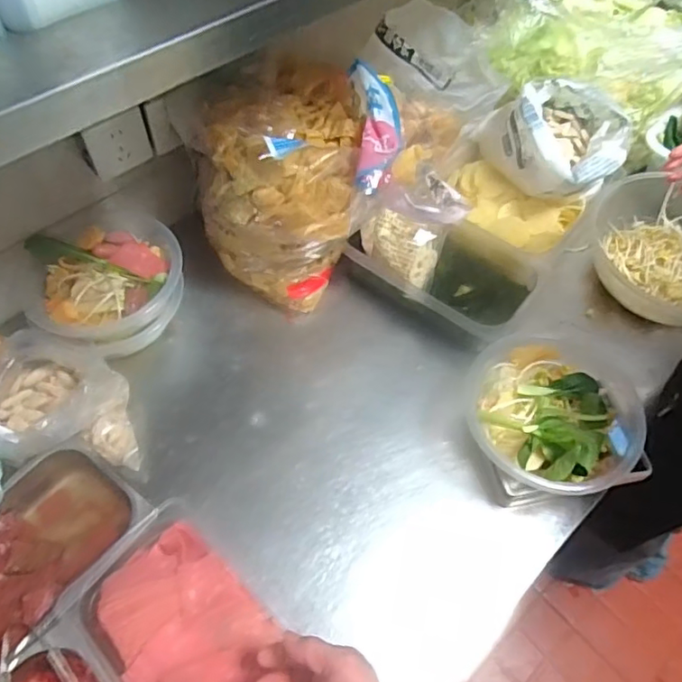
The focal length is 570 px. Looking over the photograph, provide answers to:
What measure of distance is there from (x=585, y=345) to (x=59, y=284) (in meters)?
0.807

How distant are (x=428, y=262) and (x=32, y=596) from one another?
676 mm

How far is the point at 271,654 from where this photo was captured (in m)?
0.533

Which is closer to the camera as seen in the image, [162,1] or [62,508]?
[162,1]

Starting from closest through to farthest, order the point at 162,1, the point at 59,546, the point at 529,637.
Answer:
the point at 162,1 → the point at 59,546 → the point at 529,637

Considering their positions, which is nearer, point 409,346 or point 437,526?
point 437,526

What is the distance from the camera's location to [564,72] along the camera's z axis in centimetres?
96.2

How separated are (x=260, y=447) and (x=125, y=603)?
0.255 metres

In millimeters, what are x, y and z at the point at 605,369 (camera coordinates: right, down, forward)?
(417, 45, 891)

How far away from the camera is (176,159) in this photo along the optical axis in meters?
0.891

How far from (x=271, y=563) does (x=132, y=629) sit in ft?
0.584

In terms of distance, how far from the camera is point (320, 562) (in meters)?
0.718

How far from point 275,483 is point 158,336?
285 mm

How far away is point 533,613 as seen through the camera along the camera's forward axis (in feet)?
4.548

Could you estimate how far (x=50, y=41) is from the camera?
458 mm

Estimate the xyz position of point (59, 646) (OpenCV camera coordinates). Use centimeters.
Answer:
(-30.1, 32.7, 60.5)

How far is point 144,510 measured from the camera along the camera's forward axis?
2.225 feet

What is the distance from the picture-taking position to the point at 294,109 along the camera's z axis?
2.801ft

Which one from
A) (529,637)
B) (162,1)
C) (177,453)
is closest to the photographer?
(162,1)

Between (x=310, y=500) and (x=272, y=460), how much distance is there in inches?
3.01

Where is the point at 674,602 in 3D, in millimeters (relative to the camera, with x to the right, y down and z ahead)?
(856, 671, 1452)

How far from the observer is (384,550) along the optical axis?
2.397 ft

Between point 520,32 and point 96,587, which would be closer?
point 96,587
